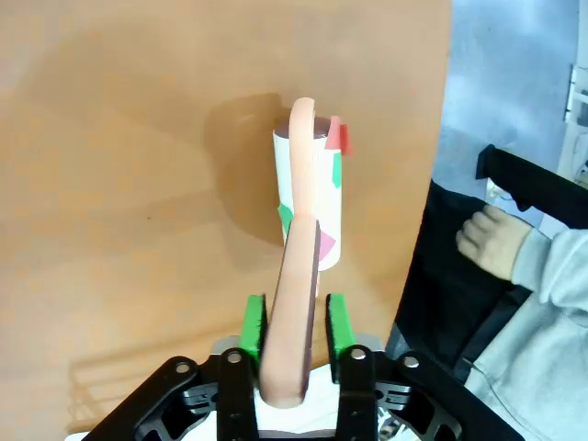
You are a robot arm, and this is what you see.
Which lies at the greater depth: the lint roller at (308, 197) or point (315, 366)?
[a] point (315, 366)
[b] the lint roller at (308, 197)
a
Say which is nearer to the lens: point (302, 190) or point (486, 21).
[a] point (486, 21)
[b] point (302, 190)
b
Give me the depth of point (358, 100).
[a] 23 centimetres
[b] 33 centimetres
a
How far away does point (256, 49) sit from the point where this was shot?
[a] 11 centimetres
[b] 7 centimetres
[c] 18 centimetres
c
How far back from the lens is point (546, 187)?
[a] 229 centimetres
[b] 123 centimetres
b
Please determine how far apart point (302, 190) and point (546, 187) are.
[a] 158 centimetres
[b] 86 centimetres
[c] 292 centimetres
a
